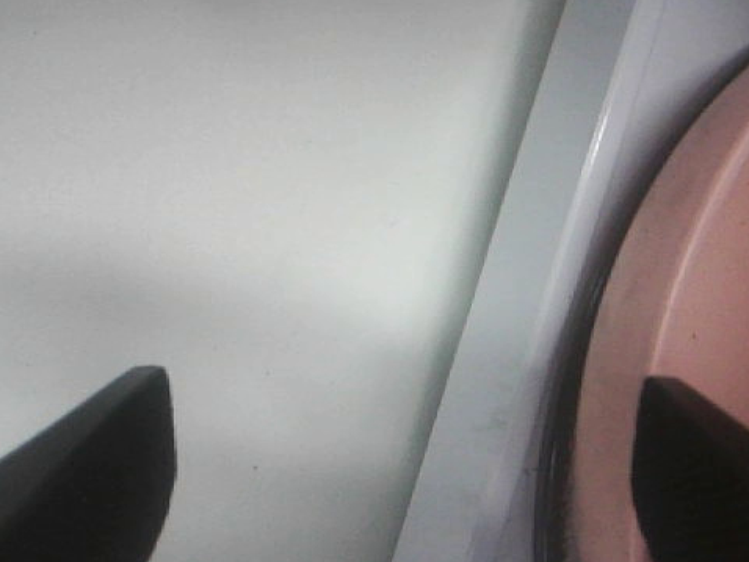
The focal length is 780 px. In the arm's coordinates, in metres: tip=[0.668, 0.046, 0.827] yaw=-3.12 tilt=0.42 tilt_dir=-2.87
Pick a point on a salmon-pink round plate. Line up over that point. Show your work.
Salmon-pink round plate: pixel (713, 296)
Where the gripper would land: (267, 265)
Offset right in the image ~ 0.095 m
Offset up in the image ~ -0.003 m
Image right, in the arm's axes = (cos(yaw), sin(yaw)) = (cos(-3.12), sin(-3.12)) = (-1.000, -0.022)
Image up, in the arm's axes = (-sin(yaw), cos(yaw)) = (0.022, -1.000)
Move = offset right * image right + offset up * image up = 0.095 * (-1.000, -0.022) + (-0.003) * (0.022, -1.000) = (-0.095, 0.001) m
New position = tip + move = (0.668, 0.046) + (-0.095, 0.001) = (0.573, 0.047) m
Length of the move = sqrt((-0.095)**2 + 0.001**2) = 0.095 m
Lined up before the move (within 0.02 m)? 0.095 >= 0.02, so no
